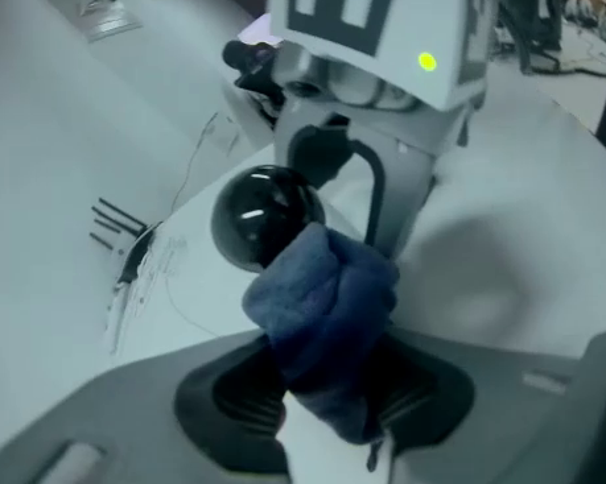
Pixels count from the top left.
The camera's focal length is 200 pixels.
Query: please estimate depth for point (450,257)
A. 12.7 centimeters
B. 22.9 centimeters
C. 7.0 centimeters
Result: A
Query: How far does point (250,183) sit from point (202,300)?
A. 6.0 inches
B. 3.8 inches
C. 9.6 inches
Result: C
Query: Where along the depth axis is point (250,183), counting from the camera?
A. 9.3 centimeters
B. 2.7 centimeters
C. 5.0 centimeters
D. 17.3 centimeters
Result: A
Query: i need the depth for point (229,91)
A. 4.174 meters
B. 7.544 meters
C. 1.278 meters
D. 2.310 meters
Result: C
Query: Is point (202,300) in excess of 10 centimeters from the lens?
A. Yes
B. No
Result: A
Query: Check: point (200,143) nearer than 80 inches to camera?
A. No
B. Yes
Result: B
